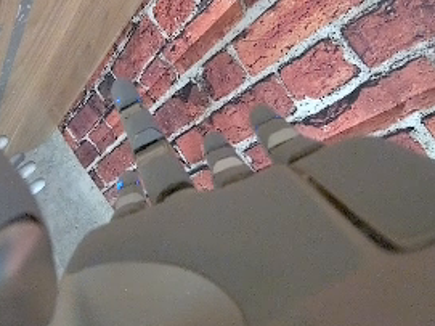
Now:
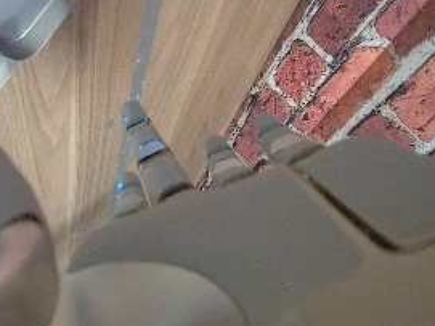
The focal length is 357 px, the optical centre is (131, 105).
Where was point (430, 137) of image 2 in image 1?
[255, 72]
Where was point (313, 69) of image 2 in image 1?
[185, 7]
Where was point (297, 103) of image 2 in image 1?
[169, 35]
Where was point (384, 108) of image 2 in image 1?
[230, 47]
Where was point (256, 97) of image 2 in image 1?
[136, 25]
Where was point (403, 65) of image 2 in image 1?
[247, 14]
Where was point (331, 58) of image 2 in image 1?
[199, 0]
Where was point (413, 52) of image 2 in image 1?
[255, 5]
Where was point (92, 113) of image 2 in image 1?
out of view
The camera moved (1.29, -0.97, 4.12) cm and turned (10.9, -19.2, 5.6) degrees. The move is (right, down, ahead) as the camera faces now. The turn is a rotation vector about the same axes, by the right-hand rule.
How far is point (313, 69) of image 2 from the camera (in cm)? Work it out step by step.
Match in image 1: (185, 7)
Lens distortion: small, but non-square pixels can throw off triangulation
Depth ≈ 49.7 cm
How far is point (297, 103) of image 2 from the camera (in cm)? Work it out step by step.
Match in image 1: (169, 35)
Lens distortion: small, but non-square pixels can throw off triangulation
Depth ≈ 53.9 cm
